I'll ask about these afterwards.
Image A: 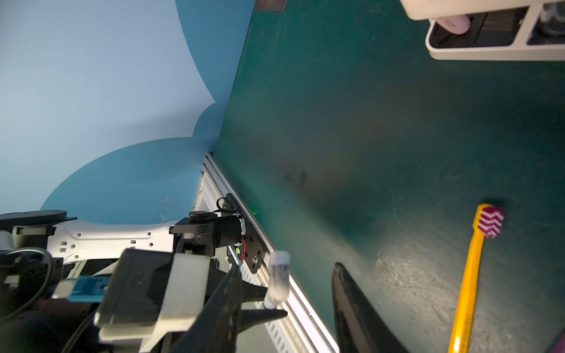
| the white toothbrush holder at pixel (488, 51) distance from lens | 7.1 inches |
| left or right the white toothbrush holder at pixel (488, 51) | right |
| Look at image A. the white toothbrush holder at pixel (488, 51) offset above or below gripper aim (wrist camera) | 3.7 inches up |
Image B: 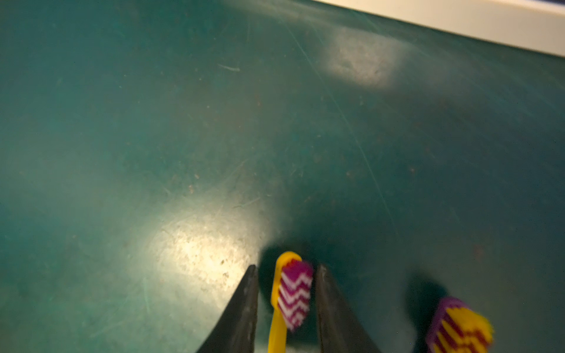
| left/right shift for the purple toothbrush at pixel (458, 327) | 2.7 inches right |
